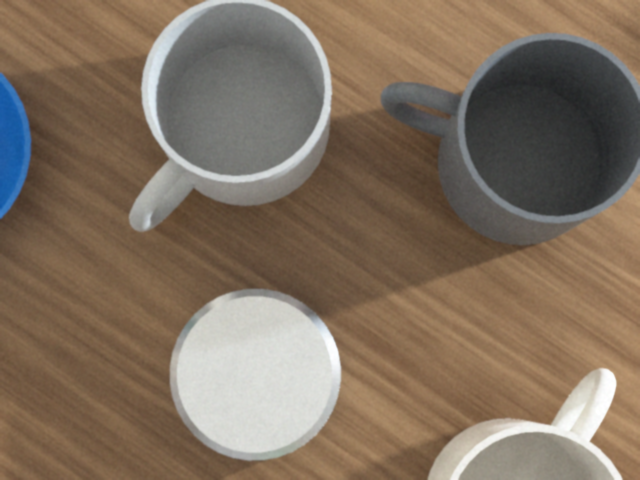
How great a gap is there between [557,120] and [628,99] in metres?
0.081

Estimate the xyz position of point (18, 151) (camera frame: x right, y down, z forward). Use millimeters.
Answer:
(-155, -46, 662)

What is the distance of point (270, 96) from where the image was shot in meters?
0.681

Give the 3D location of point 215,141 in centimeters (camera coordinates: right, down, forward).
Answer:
(-5.5, -5.2, 67.8)

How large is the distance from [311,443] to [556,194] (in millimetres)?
183

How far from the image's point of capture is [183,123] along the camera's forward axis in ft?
2.229

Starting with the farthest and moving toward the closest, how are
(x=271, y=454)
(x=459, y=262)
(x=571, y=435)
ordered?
1. (x=459, y=262)
2. (x=271, y=454)
3. (x=571, y=435)

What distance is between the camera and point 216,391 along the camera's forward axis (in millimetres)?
634

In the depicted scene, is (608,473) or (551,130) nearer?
(608,473)

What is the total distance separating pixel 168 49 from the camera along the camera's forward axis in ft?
2.042

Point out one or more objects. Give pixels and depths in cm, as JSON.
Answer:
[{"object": "can", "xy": [255, 374], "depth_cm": 63.5}]

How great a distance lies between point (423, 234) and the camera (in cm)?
67.7

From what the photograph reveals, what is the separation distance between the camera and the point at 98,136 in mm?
683

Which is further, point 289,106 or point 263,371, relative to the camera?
point 289,106

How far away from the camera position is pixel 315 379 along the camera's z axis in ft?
2.081

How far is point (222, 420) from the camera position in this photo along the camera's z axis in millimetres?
632

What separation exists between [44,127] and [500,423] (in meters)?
0.284

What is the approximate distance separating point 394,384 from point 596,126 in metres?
0.171
